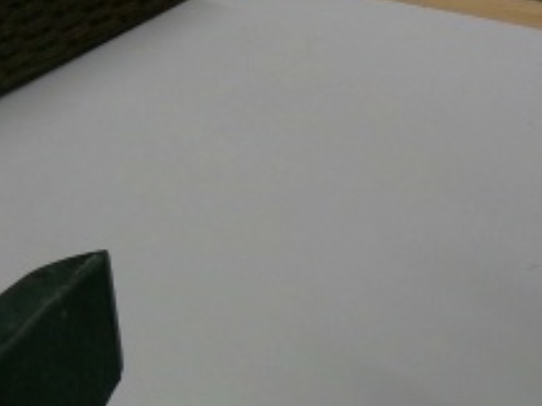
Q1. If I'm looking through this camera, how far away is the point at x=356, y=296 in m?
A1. 0.242

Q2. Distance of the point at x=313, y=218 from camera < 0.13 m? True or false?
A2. false

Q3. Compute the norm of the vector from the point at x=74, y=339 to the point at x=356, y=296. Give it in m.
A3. 0.176

